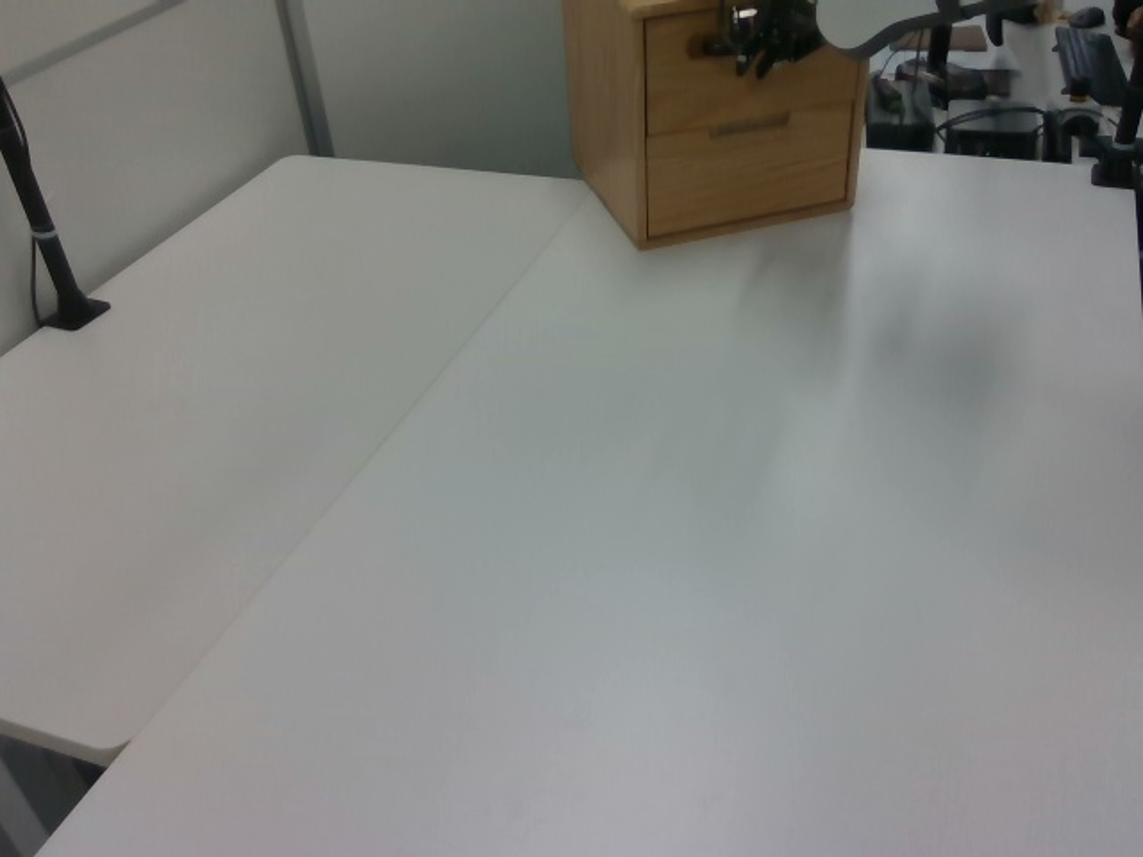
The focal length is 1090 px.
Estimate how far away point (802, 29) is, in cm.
129.9
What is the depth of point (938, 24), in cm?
105.9
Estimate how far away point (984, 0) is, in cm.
101.6
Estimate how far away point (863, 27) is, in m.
1.102
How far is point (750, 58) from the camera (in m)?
1.392
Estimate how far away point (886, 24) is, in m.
1.089
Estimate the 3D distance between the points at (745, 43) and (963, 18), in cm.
37.9
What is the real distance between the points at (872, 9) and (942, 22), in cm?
7.1
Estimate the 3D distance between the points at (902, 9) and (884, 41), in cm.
4.3
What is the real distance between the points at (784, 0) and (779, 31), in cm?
5.8
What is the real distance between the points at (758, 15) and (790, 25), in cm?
4.6
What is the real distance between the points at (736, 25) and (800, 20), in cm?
8.2
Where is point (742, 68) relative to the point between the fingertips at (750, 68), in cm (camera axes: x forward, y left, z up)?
-1.9, 1.5, -0.6
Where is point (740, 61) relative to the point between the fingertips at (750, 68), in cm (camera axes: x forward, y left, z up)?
-2.8, 1.8, 0.0
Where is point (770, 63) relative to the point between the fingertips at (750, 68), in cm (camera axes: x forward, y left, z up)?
-2.9, -2.1, -0.3
